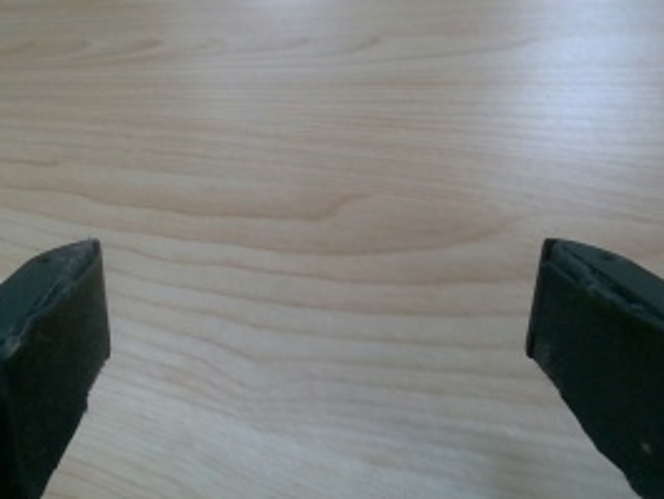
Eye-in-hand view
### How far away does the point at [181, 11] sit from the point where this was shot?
Roughly 29.9 centimetres.

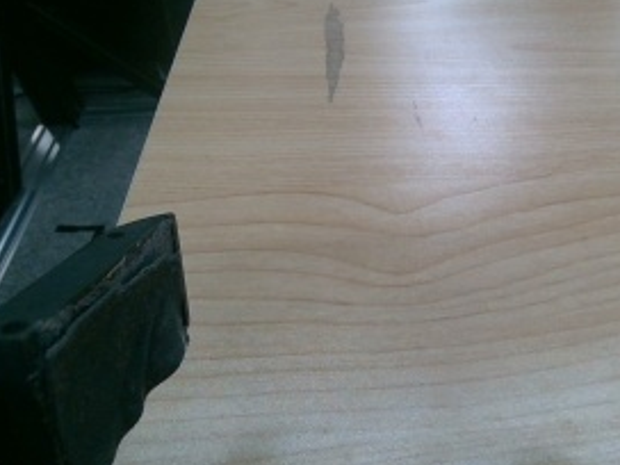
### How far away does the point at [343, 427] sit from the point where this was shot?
Roughly 11.9 centimetres.

